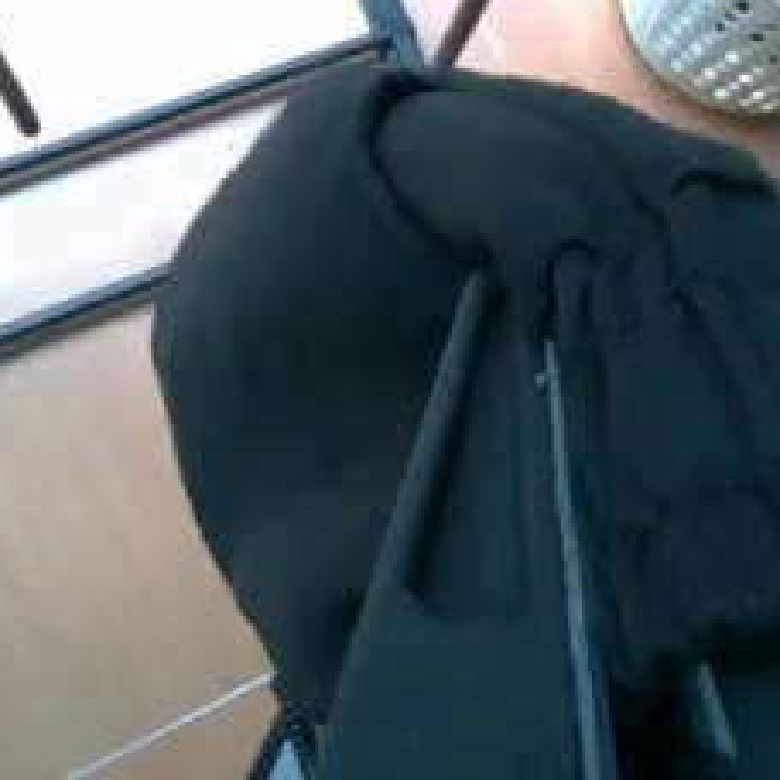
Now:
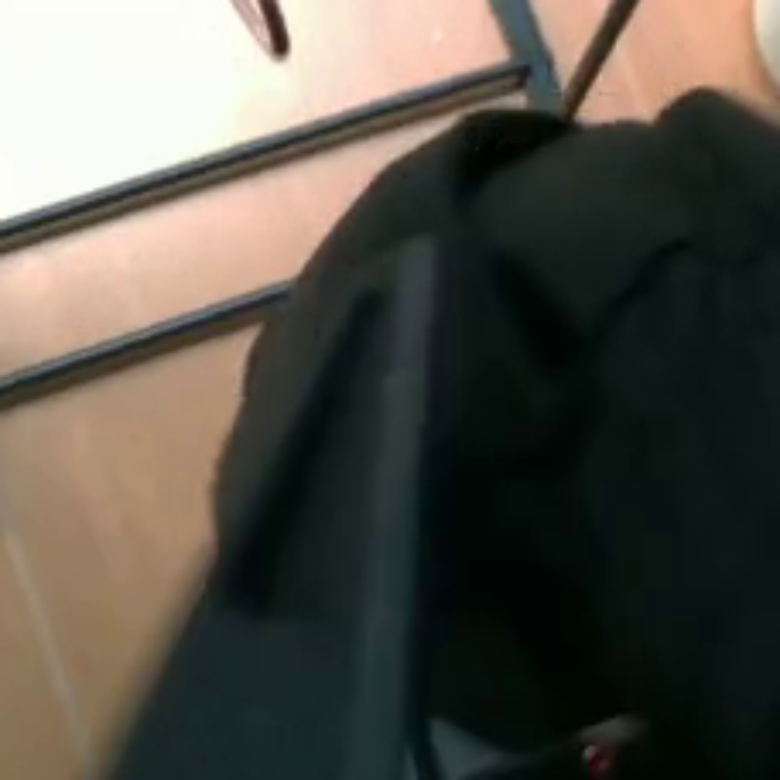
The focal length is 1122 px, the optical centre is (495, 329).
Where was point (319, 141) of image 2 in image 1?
[170, 124]
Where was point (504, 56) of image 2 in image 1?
[364, 29]
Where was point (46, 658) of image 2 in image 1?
out of view
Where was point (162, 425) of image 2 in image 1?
[19, 432]
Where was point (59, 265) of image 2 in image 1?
out of view
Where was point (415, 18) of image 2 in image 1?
out of view
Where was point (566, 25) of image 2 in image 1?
out of view
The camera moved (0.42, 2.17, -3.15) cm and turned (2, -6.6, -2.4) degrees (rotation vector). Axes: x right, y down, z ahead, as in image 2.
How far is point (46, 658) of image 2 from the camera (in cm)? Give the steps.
Match in image 1: out of view, so can't triangulate
Depth ≈ 117.4 cm
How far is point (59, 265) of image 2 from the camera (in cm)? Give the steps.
Match in image 1: out of view, so can't triangulate
Depth ≈ 123.8 cm
